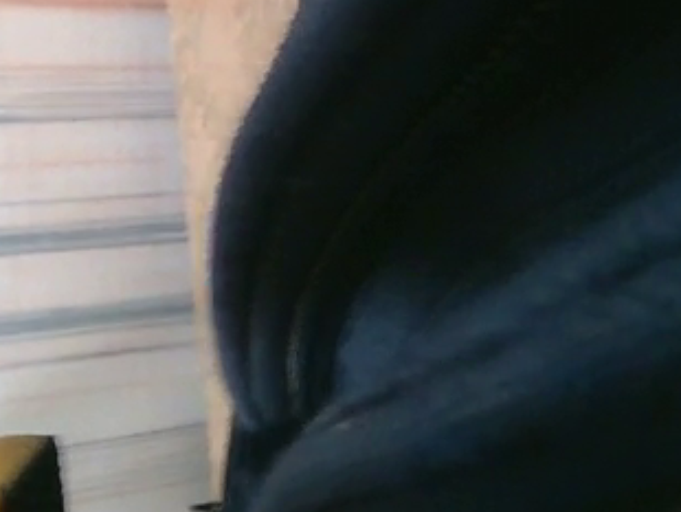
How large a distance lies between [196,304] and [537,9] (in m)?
0.74

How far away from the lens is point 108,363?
29.97 inches

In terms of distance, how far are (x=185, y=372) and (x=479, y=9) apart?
0.75m

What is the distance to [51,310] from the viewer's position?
2.431 feet

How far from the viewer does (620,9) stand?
6.3cm

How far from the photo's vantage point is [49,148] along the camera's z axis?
29.25 inches

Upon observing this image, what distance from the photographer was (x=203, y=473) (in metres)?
0.80

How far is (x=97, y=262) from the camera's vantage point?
0.76 meters

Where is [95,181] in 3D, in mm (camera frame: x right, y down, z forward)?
(-222, -67, 760)

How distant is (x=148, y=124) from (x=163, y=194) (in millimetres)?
67

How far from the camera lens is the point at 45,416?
73.7 cm

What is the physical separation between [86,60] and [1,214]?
0.16 metres

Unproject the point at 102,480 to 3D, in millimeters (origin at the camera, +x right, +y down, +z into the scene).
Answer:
(-209, 195, 758)

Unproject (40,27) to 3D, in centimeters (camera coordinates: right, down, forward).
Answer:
(-27.2, -20.6, 74.3)

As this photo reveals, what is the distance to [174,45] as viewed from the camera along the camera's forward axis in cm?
73.1

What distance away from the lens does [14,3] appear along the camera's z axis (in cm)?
73.3
